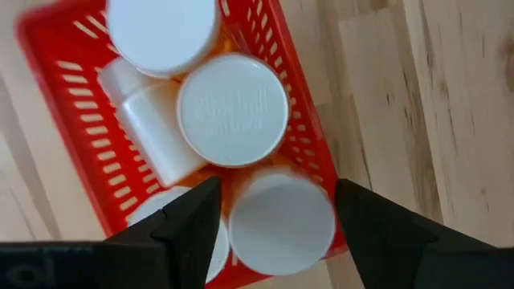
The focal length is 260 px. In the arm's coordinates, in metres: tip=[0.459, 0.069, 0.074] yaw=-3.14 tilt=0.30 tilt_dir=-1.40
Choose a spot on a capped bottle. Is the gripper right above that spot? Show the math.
Capped bottle: pixel (280, 222)
Where the gripper would land: (282, 192)
Offset right in the picture ≈ -0.001 m
Offset up in the picture ≈ -0.013 m
Picture right, in the arm's axes = (cos(yaw), sin(yaw)) = (cos(-3.14), sin(-3.14)) = (-1.000, -0.002)
Picture up, in the arm's axes = (-sin(yaw), cos(yaw)) = (0.002, -1.000)
Move = offset right * picture right + offset up * picture up = -0.001 * (-1.000, -0.002) + (-0.013) * (0.002, -1.000) = (0.001, 0.013) m
Target = tip + move = (0.459, 0.069) + (0.001, 0.013) = (0.460, 0.082) m
Distance to move = sqrt(0.001^2 + 0.013^2) = 0.013 m
Lined up (within 0.02 m)? 0.013 < 0.02, so yes
